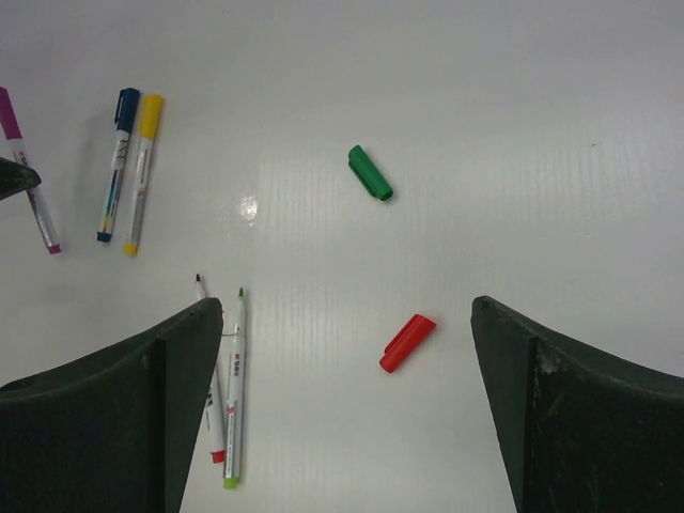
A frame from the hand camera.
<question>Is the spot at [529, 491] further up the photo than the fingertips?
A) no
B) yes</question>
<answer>A</answer>
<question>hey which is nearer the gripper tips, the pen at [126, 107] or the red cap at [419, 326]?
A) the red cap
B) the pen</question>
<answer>A</answer>
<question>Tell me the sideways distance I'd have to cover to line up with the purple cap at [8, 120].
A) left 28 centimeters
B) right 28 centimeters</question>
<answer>A</answer>
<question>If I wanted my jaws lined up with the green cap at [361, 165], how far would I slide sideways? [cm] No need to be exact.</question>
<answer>right 1 centimeter</answer>
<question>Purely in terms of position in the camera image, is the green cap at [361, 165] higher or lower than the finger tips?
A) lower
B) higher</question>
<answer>B</answer>
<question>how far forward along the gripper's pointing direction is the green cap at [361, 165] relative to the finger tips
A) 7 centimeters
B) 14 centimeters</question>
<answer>B</answer>
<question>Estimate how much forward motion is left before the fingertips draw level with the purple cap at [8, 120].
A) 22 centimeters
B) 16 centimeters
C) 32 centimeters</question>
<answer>A</answer>
